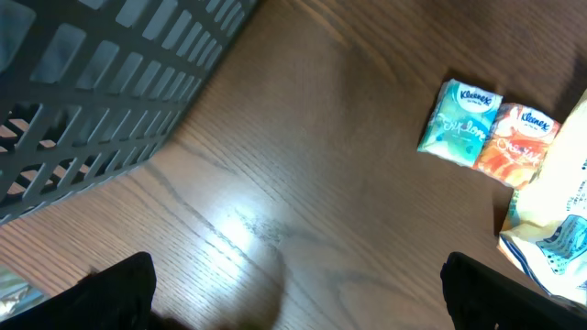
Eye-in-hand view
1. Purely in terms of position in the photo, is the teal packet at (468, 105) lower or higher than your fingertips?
Higher
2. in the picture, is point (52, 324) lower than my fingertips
Yes
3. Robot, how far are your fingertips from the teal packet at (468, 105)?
Around 26.5 cm
